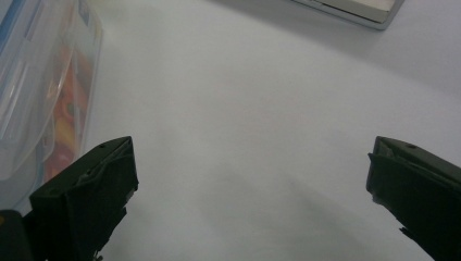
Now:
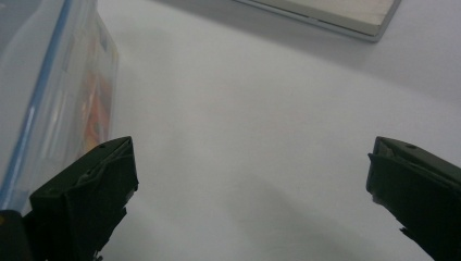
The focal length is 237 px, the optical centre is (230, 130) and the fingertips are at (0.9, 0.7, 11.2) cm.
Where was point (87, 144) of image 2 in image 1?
[57, 126]
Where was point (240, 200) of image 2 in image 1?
[231, 196]
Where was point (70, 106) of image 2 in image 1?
[32, 80]
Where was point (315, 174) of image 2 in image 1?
[312, 169]
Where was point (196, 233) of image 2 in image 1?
[180, 230]
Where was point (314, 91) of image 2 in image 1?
[315, 80]
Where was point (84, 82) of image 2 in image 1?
[55, 55]
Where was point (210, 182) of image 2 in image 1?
[198, 175]
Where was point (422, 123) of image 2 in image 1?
[426, 118]
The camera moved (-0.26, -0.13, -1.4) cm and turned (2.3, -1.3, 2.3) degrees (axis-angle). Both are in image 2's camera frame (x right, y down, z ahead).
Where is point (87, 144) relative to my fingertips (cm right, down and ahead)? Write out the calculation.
Match in image 1: (57, 126)
Lens distortion: small
With the camera's turn undone = (57, 126) rotated by (-2.3, 1.3, -2.3) degrees = (65, 142)
Disparity in x = 65 - 87 = -22 px
Pixels from centre = 65 - 230 = -165 px
Depth = (focal length * move right - pixels from centre * move ahead) / disparity = (237 * (-0.26) - (-165) * (-1.4)) / (-22) = (-61.62 - 231) / (-22) = -292.62 / (-22) = 13.3 cm
Right of the camera = (x - centre x) * depth / focal length = (87 - 230) * 13.3 / 237 = -8.0 cm
Down from the camera = (y - centre y) * depth / focal length = (144 - 130) * 13.3 / 237 = 0.8 cm
Offset = (right, down, depth) - fingertips = (-8.0, 0.8, 13.3) - (0.9, 0.7, 11.2) = (-8.9, 0.1, 2.1) cm
Would closing now pinch that exact spot? no
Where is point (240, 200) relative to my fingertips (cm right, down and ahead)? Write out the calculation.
Match in image 1: (231, 196)
Lens distortion: small
With the camera's turn undone = (231, 196) rotated by (-2.3, 1.3, -2.3) degrees = (239, 206)
Disparity in y = 206 - 200 = 6 px, too small to triangulate
Depth by eye: about 14.1 cm
Right of the camera = (x - centre x) * depth / focal length = (240 - 230) * 14.1 / 237 = 0.6 cm
Down from the camera = (y - centre y) * depth / focal length = (200 - 130) * 14.1 / 237 = 4.2 cm
Offset = (right, down, depth) - fingertips = (0.6, 4.2, 14.1) - (0.9, 0.7, 11.2) = (-0.3, 3.5, 2.9) cm
Would closing now pinch that exact spot? no
